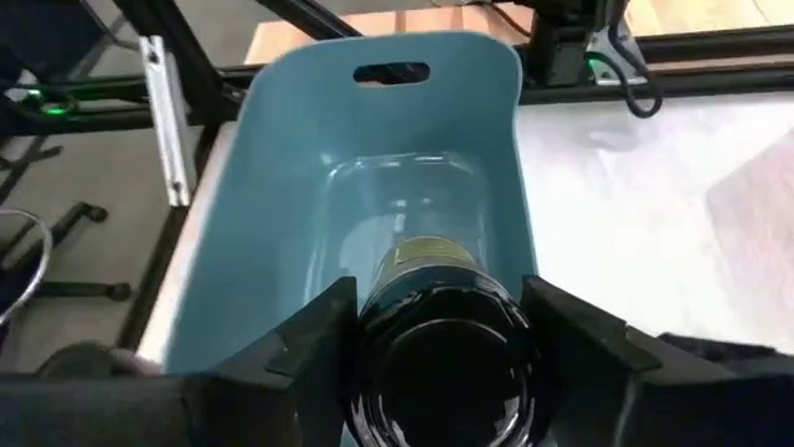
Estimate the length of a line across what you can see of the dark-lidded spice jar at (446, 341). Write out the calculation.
True size ≈ 3.5 cm
Edges: (357, 341), (531, 341)
Size in pixels = 531 − 357 = 174 px
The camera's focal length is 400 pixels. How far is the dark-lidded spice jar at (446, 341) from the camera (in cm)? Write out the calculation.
Depth = focal length × true size / size in pixels = 400 × 3.5 / 174 = 8.0 cm
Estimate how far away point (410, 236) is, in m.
0.34
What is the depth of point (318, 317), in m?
0.08
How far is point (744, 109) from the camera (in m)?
0.38
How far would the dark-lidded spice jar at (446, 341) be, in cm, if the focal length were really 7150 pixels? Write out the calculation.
Depth = focal length × true size / size in pixels = 7150 × 3.5 / 174 = 143.8 cm
